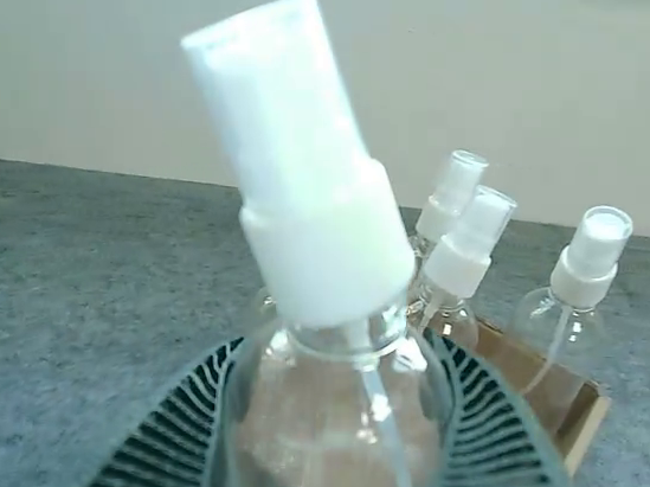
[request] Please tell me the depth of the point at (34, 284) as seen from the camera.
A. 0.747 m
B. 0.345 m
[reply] B. 0.345 m
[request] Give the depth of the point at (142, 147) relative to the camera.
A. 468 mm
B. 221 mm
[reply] A. 468 mm
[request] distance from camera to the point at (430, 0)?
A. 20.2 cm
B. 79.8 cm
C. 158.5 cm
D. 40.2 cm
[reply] D. 40.2 cm
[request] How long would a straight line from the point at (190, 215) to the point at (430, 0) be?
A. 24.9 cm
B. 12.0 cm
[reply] A. 24.9 cm
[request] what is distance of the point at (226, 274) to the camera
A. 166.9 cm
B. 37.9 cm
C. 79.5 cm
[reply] B. 37.9 cm
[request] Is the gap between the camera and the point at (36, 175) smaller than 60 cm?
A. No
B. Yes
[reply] B. Yes
